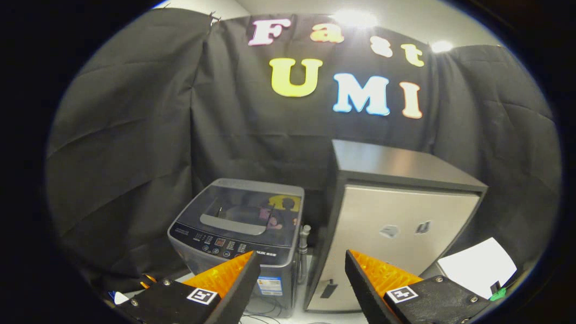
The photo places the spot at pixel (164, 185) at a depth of 760 millimetres.
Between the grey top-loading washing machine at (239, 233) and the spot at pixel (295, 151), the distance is 760 millimetres.
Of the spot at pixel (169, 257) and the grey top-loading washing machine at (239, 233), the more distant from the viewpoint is the spot at pixel (169, 257).
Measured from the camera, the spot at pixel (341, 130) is 1054 millimetres away.
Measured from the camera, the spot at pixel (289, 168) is 1101 millimetres away.
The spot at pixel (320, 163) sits 1091 millimetres from the camera.
